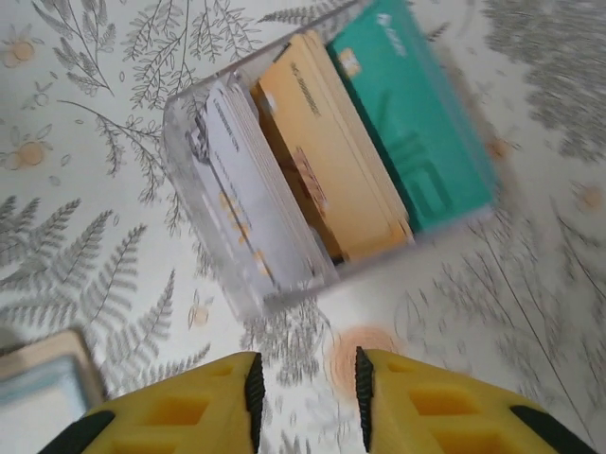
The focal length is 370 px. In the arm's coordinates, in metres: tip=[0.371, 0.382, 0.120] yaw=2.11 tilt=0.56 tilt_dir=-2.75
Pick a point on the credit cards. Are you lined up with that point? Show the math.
Credit cards: at (323, 161)
Spot straight below the gripper: (290, 316)
Error right in the picture ≈ 0.012 m
Error up in the picture ≈ 0.069 m
Picture right, in the arm's axes = (cos(yaw), sin(yaw)) = (cos(2.11), sin(2.11)) = (-0.513, 0.858)
Picture up, in the arm's axes = (-sin(yaw), cos(yaw)) = (-0.858, -0.513)
Move = error right · picture right + error up · picture up = 0.012 · (-0.513, 0.858) + 0.069 · (-0.858, -0.513) = (-0.065, -0.025) m
Target = tip + move = (0.371, 0.382) + (-0.065, -0.025) = (0.306, 0.357) m
Length of the move = √((-0.065)² + (-0.025)²) = 0.070 m
Lined up (within 0.02 m)? 0.070 ≥ 0.02, so no
